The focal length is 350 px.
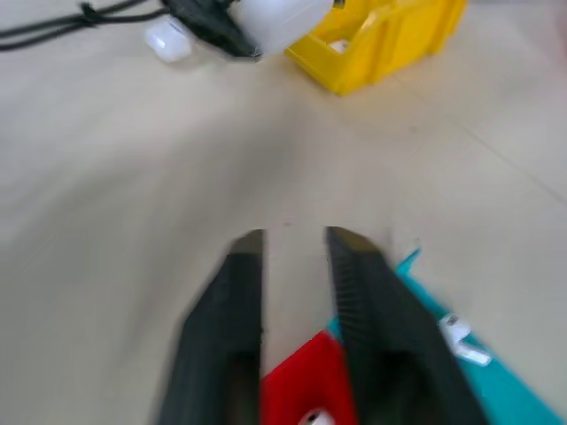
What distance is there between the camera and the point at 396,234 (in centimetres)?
22.1

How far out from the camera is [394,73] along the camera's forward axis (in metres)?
0.335

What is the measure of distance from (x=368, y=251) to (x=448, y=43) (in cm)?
37.0

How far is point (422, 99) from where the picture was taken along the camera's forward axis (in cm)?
30.9

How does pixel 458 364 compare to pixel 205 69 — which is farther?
pixel 205 69

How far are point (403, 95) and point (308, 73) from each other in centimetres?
8.8

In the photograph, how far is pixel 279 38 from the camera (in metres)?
0.168

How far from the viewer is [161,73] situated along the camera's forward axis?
33.6 cm

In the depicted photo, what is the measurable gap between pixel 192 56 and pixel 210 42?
188 millimetres

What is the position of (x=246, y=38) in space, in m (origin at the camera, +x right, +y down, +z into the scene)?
(-0.015, -0.083, 0.166)

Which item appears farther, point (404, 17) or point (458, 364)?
point (404, 17)

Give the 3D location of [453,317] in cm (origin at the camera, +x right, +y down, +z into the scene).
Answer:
(9.3, 5.6, 18.5)

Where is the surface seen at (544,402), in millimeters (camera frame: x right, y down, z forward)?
(127, 91, 166)

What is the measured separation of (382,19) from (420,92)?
75mm

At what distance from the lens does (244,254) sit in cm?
7.7

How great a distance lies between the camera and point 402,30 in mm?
305

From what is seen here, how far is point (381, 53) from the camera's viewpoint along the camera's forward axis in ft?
1.013

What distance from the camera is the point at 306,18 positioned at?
0.551 ft

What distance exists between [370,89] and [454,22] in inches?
4.77

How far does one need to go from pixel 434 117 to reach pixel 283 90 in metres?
0.134
